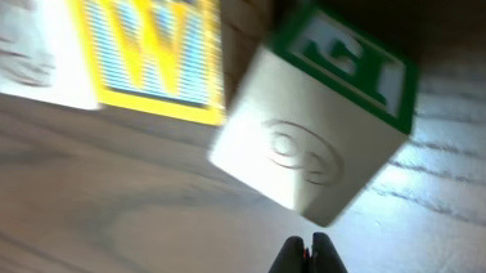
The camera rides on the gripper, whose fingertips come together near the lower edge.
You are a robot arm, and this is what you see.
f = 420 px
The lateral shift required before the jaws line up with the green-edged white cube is 0.003 m to the right.
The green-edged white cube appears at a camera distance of 0.074 m.
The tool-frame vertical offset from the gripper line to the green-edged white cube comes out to 0.038 m up.
